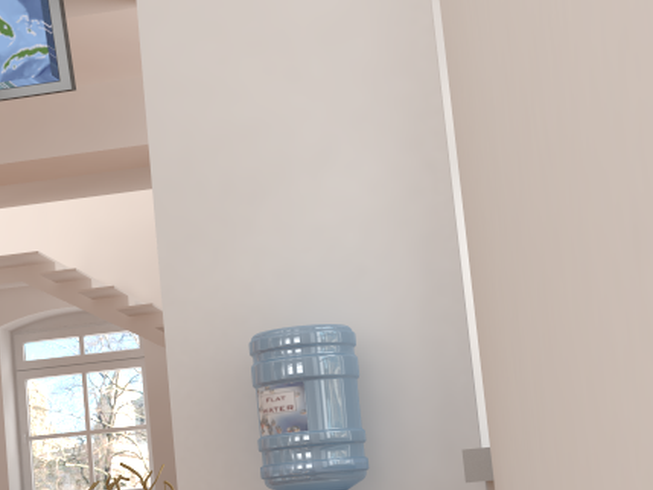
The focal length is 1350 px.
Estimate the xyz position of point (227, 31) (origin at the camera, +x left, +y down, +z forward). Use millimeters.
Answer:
(382, -818, 5232)

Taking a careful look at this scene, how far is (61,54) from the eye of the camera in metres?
5.17

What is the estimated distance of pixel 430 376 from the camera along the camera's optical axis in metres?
4.93

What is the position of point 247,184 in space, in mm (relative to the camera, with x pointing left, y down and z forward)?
(301, -226, 5119)

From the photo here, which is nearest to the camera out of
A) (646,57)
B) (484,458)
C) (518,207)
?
(646,57)

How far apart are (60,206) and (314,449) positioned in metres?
7.81

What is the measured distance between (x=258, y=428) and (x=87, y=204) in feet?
23.7

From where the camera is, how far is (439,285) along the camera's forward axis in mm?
4981

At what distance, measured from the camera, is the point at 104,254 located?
11761mm

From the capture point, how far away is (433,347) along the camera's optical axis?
4.94 metres

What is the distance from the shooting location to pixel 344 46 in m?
5.17

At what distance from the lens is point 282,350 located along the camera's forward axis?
15.0ft

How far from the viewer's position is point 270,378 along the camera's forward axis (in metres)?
4.57

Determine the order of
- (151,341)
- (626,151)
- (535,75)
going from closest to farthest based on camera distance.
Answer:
(626,151) → (535,75) → (151,341)

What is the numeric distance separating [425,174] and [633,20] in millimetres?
4623

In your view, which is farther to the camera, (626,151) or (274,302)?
(274,302)

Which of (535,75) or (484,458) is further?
(484,458)

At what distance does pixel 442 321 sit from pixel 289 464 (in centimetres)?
85

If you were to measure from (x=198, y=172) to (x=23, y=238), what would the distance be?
7.07 meters

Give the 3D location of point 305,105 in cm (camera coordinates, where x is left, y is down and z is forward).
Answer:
(8, -52, 515)

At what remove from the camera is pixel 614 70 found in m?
0.50

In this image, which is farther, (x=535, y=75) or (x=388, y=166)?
(x=388, y=166)

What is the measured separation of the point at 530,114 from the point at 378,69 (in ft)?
14.0
